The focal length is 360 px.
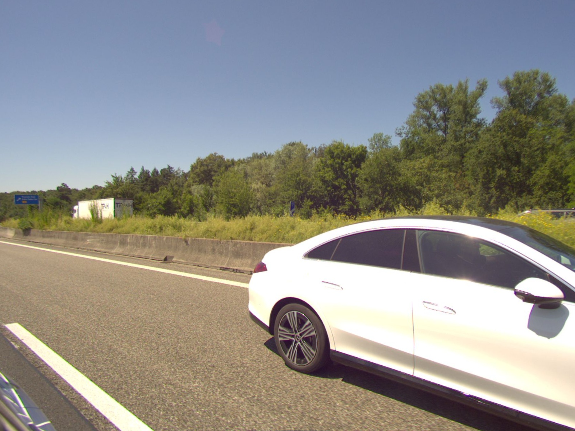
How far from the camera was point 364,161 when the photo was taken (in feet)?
129

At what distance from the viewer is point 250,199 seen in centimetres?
4543

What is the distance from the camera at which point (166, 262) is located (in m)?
12.1

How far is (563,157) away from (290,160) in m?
35.8

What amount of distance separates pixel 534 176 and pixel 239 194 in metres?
40.1

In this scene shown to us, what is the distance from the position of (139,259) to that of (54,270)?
10.1ft

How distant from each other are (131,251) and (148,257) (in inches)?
61.7

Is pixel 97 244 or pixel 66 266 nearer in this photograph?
pixel 66 266

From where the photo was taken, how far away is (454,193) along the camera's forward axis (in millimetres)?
33109

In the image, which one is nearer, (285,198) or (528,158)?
(285,198)

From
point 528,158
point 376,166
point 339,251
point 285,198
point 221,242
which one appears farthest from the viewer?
point 528,158

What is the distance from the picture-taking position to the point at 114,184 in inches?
2732

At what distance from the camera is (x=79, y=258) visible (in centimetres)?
1357

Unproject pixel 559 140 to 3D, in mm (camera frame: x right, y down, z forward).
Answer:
(35205, -9405, 45297)

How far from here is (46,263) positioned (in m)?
12.3

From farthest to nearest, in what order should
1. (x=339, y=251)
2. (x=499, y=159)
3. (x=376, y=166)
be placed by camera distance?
(x=499, y=159) > (x=376, y=166) > (x=339, y=251)

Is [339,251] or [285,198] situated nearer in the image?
[339,251]

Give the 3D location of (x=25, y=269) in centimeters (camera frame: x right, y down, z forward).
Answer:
(-778, 156, 1090)

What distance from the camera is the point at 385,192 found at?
3381cm

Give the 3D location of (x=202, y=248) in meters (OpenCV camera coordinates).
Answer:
(-2.61, 0.98, 11.22)

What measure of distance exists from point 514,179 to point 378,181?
102 ft

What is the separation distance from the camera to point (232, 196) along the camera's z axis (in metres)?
44.7

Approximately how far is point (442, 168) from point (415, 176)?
2.98 meters
